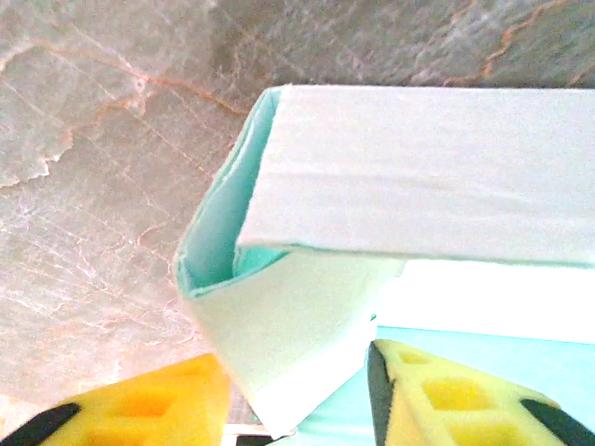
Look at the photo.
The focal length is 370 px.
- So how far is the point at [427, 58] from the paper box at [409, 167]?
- 0.9 in.
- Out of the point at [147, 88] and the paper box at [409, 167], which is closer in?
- The paper box at [409, 167].
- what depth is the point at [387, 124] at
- 2.3 in.
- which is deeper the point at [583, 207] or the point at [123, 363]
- The point at [123, 363].
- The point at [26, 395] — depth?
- 14.5 in.
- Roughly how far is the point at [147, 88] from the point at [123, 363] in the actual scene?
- 8.4 in.
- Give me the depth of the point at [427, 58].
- 2.5 in.
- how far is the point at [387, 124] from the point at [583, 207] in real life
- 1.1 in.
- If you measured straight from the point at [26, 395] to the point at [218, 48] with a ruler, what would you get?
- 17.6 in.
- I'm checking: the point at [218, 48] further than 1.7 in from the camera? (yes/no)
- Yes.
